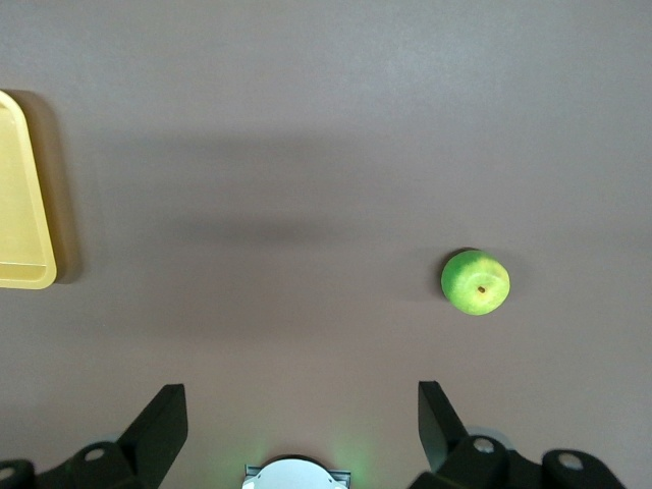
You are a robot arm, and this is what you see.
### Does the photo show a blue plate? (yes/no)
no

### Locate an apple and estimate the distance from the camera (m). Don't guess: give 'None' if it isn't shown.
[476, 282], 0.480 m

